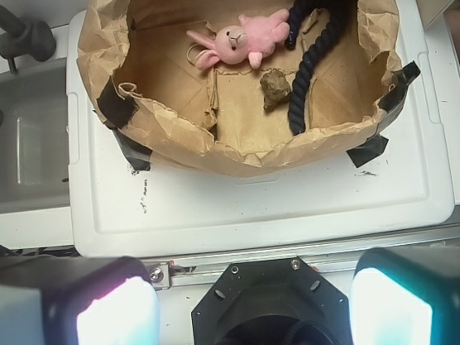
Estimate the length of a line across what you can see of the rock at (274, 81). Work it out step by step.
Actual size ≈ 3.5 cm
Opposite edges: (272, 69), (278, 104)
Apparent size = √((278 - 272)² + (104 - 69)²) = 36 px
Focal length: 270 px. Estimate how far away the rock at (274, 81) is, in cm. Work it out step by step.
Distance = focal length · actual size / apparent size = 270 · 3.5 / 36 = 26.2 cm
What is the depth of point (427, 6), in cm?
27.6
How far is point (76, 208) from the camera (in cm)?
29.0
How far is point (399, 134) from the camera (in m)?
0.285
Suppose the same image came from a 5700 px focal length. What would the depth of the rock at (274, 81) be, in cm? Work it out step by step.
Distance = focal length · actual size / apparent size = 5700 · 3.5 / 36 = 554.2 cm
